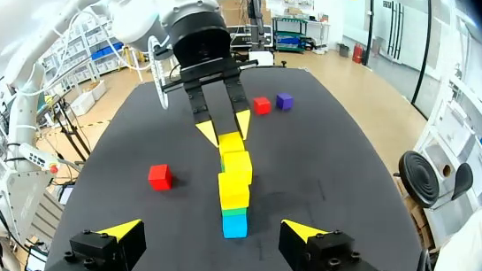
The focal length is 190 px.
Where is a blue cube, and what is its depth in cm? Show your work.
Location: (233, 223)
Edge pixels: (223, 225), (247, 225)
Size in pixels = 247 - 223 = 24 px
True size ≈ 3.0 cm
Depth = focal length * true size / size in pixels = 190 * 3.0 / 24 = 23.8 cm
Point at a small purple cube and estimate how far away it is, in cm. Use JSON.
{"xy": [285, 101], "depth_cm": 41.8}
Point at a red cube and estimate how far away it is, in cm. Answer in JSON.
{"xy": [158, 176], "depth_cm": 28.8}
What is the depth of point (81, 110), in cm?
228.4
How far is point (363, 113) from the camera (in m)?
1.681
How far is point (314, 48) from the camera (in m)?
3.414
